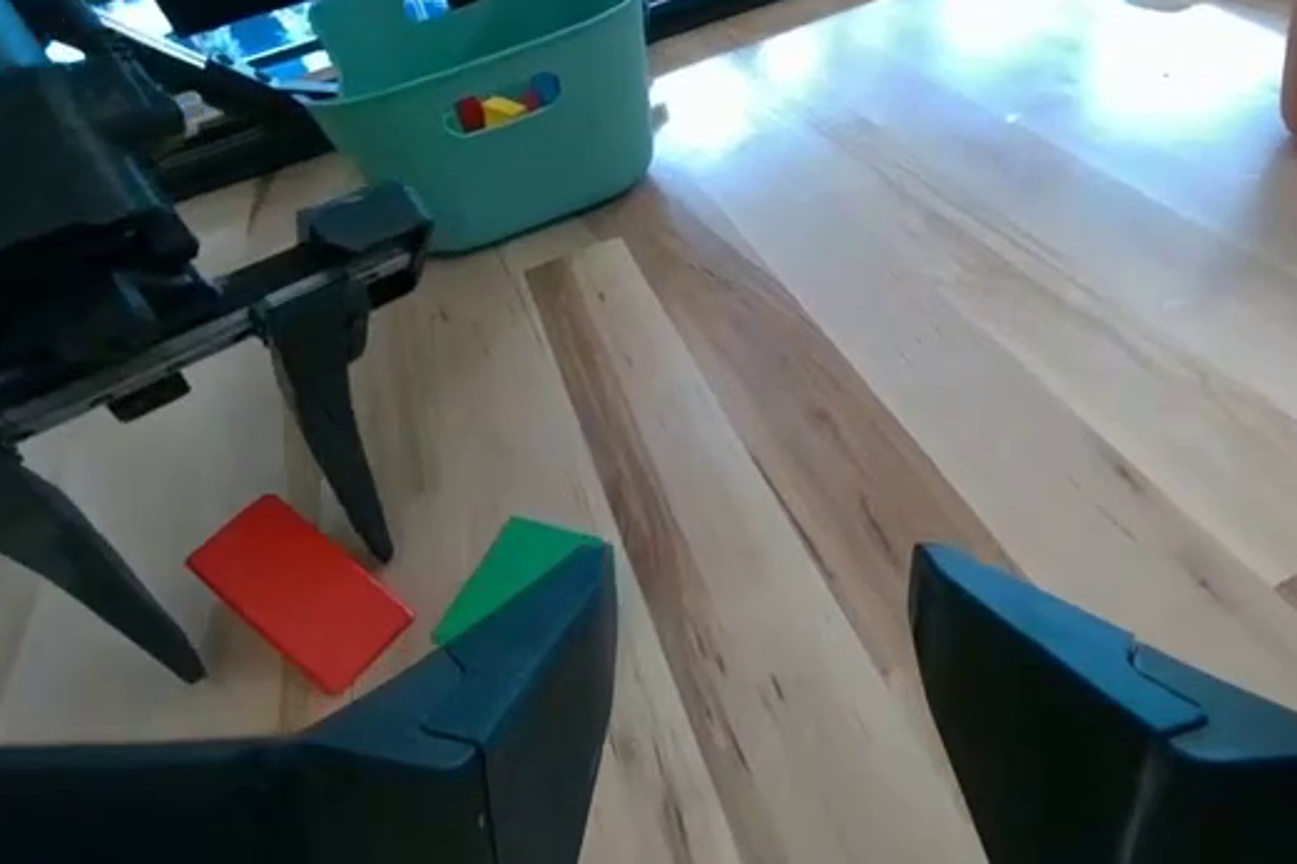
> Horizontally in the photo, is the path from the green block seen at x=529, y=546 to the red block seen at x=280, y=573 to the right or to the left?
Left.
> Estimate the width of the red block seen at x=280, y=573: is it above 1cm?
Yes.
